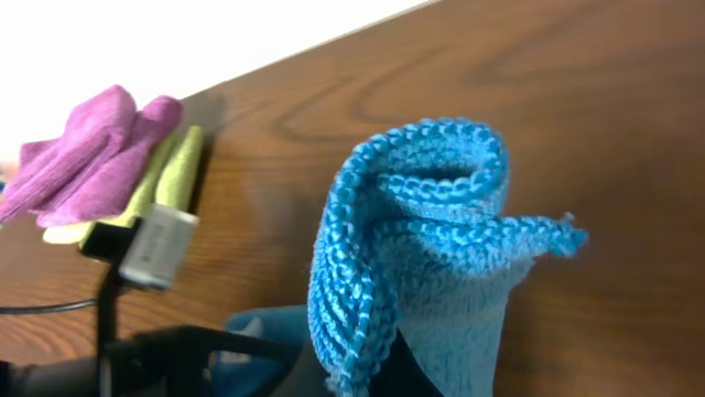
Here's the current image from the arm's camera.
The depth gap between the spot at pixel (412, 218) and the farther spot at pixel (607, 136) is 0.11 m.
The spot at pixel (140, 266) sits 0.18 m from the camera.
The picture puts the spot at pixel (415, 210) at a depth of 0.09 m.
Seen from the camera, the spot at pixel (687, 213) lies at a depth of 0.16 m.
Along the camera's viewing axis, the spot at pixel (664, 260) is 0.16 m out.
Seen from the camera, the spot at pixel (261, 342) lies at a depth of 0.20 m.
